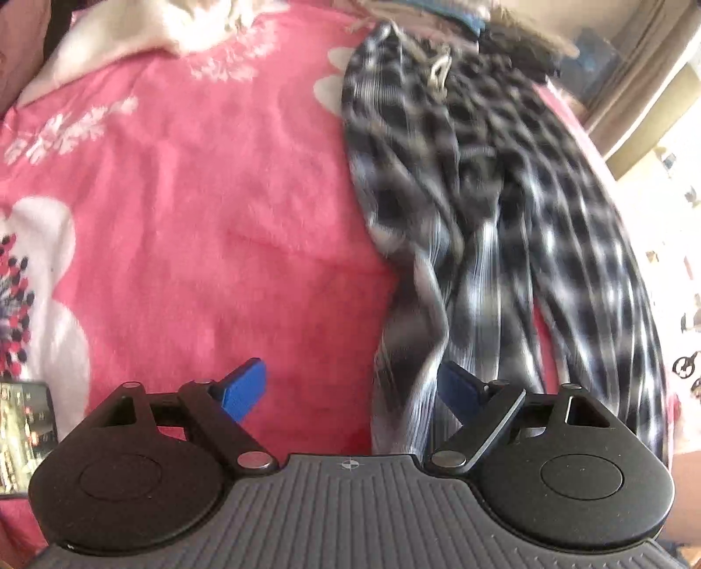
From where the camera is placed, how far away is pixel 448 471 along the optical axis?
0.06 metres

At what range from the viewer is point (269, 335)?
18.6 centimetres

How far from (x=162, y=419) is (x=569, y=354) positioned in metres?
0.30

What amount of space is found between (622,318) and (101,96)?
0.63 metres

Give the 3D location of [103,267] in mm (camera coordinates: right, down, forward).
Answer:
(-161, -15, 169)

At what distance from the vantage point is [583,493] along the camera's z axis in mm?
44

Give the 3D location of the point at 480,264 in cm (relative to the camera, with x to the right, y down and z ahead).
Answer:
(10.4, -2.1, 24.9)

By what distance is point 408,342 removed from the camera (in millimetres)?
191

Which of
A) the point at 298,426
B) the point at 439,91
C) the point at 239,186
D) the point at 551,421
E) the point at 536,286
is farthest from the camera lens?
the point at 439,91

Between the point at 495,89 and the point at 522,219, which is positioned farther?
the point at 495,89

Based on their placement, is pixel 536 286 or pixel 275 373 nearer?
pixel 275 373

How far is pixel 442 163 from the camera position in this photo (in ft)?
0.96

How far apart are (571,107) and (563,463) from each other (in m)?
1.81

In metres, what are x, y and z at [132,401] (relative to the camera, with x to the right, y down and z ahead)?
(-0.066, 0.033, 0.079)

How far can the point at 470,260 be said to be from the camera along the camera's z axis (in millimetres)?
247

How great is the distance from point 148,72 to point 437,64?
37.9 centimetres

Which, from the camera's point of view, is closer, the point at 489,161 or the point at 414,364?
the point at 414,364

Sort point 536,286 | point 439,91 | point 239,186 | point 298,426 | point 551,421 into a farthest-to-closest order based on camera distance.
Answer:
point 439,91 > point 536,286 > point 239,186 > point 298,426 > point 551,421

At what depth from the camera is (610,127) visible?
109.8 cm

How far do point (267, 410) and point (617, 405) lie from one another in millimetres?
330

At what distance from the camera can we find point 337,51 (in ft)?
1.14

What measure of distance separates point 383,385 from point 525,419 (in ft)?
0.36

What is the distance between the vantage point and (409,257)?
219 mm
